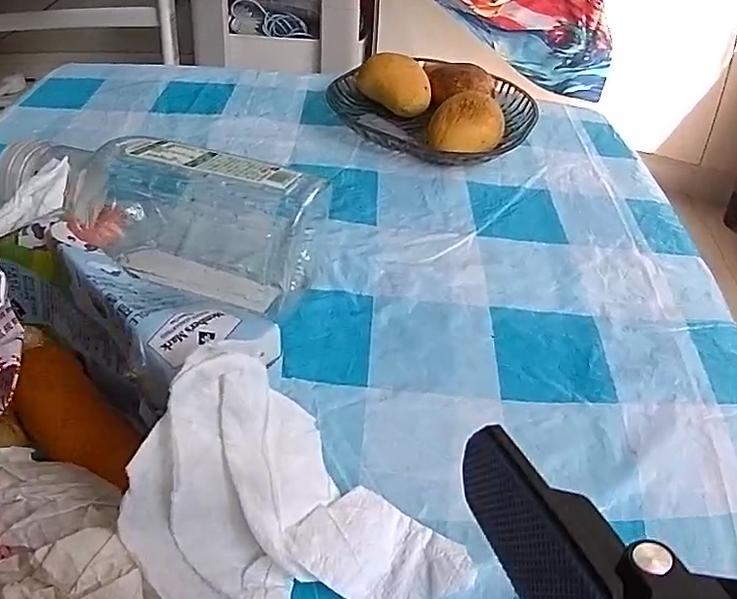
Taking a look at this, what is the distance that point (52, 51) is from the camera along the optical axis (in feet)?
4.586

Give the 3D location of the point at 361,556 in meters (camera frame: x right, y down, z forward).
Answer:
(0.001, 0.080, 0.174)

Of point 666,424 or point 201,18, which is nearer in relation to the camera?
point 666,424

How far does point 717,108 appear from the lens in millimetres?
1095

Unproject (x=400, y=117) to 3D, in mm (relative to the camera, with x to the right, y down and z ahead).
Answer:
(26, -126, 407)

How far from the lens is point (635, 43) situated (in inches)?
40.88

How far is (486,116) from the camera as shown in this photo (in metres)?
0.369

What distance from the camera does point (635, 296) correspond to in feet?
0.942

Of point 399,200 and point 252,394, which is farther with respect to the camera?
point 399,200

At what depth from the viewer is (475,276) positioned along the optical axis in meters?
0.287

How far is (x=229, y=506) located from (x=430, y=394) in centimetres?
9.6

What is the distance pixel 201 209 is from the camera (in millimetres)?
234

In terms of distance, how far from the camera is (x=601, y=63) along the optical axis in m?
1.035

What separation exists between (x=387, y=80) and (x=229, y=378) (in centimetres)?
30.7

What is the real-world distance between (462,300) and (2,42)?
1.679 m

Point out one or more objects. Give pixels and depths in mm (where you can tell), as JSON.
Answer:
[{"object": "milk carton", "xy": [161, 324], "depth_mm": 169}, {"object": "clear plastic bottle", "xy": [199, 223]}, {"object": "blue checked tablecloth", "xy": [558, 339], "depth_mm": 258}, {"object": "white tissue", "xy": [267, 523], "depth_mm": 166}, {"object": "orange peel", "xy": [74, 411], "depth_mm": 183}]

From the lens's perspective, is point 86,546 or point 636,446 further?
point 636,446

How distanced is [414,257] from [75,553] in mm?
208
